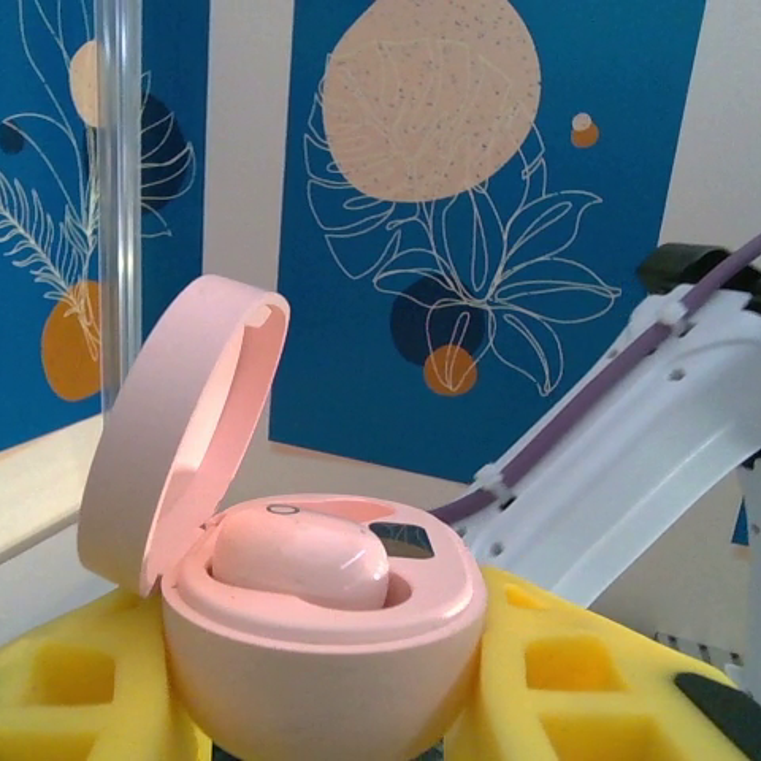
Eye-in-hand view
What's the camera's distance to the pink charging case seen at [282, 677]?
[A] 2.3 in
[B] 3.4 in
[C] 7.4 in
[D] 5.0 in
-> [A] 2.3 in
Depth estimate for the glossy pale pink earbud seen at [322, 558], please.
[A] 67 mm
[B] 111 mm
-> [A] 67 mm
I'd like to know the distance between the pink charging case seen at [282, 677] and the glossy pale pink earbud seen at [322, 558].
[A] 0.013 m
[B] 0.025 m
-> [A] 0.013 m
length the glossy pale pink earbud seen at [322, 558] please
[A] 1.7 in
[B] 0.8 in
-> [B] 0.8 in
